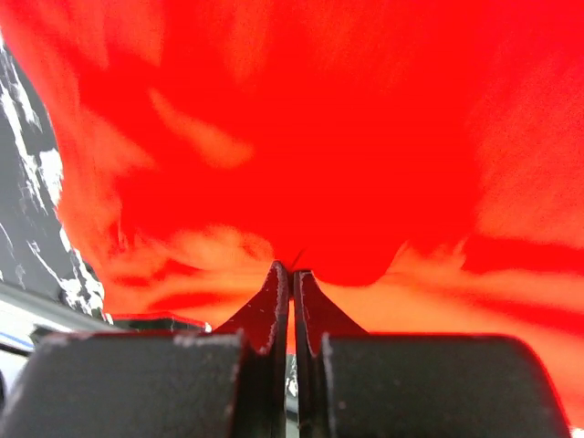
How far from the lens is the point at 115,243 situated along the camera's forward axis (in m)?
0.235

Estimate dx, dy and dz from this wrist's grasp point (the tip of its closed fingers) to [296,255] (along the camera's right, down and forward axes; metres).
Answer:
(0.002, -0.002, 0.040)

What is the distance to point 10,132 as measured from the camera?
229 millimetres

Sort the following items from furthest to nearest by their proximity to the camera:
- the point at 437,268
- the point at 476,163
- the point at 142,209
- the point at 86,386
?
1. the point at 142,209
2. the point at 437,268
3. the point at 476,163
4. the point at 86,386

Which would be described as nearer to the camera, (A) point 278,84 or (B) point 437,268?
(A) point 278,84

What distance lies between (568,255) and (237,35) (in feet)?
0.558

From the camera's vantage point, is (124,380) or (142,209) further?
(142,209)

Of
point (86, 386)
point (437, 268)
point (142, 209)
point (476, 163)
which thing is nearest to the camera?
point (86, 386)

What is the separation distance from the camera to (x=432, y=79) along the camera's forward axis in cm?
13.5

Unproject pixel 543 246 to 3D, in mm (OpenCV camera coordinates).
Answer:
(109, 10, 155)

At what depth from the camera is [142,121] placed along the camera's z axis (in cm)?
18.3

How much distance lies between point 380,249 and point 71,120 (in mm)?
185

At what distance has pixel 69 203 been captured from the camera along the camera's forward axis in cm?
24.4

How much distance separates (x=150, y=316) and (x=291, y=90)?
208 mm

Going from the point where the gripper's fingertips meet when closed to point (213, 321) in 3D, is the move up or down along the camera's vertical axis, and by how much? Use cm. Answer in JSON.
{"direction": "down", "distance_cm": 5.0}

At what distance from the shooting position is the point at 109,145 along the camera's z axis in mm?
197

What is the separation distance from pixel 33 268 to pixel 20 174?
0.104 meters

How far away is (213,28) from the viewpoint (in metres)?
0.149

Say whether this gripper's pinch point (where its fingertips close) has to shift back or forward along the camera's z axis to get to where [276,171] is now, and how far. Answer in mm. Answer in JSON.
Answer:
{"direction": "forward", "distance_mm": 26}

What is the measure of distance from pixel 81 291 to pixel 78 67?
0.660 feet

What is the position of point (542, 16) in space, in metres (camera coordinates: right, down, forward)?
(0.081, -0.068, 0.116)

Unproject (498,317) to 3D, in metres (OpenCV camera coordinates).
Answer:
(0.103, 0.048, 0.179)

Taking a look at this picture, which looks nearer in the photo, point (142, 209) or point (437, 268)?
point (437, 268)

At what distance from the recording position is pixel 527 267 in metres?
0.162

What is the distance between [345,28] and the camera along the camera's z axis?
0.446 ft

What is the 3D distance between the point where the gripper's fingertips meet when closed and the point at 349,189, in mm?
49

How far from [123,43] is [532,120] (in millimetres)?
176
